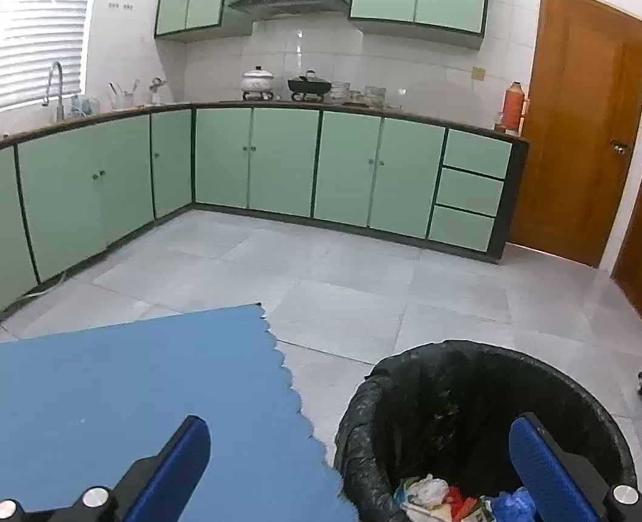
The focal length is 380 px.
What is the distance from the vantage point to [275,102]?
2.157 m

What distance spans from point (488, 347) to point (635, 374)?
4.512 feet

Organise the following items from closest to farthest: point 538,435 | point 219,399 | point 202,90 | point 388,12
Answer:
point 538,435, point 219,399, point 388,12, point 202,90

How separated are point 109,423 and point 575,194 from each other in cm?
281.2

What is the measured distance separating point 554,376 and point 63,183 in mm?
1976

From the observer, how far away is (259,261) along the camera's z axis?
1.883 meters

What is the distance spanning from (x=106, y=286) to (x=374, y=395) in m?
1.618

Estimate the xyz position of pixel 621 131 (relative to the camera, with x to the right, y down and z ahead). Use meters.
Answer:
(2.050, -1.011, 1.876)

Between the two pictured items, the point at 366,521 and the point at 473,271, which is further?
the point at 473,271

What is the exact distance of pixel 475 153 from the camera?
73.41 inches

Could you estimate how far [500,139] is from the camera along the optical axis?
1787 mm

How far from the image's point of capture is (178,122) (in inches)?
87.76

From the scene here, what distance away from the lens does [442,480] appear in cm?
45.0

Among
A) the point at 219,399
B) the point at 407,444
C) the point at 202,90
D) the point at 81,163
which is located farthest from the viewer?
the point at 202,90

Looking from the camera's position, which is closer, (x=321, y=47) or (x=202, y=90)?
(x=321, y=47)

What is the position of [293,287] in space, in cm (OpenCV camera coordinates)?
(-12.4, 11.7, 166.1)

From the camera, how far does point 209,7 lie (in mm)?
2085

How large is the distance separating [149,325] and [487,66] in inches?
98.83

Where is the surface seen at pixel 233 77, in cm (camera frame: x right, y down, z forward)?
(-71.9, -146.7, 266.2)

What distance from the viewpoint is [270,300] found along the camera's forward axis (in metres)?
1.542

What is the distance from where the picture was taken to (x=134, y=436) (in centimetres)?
32.0

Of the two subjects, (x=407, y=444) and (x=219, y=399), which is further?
(x=407, y=444)

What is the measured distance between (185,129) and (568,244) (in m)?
2.825
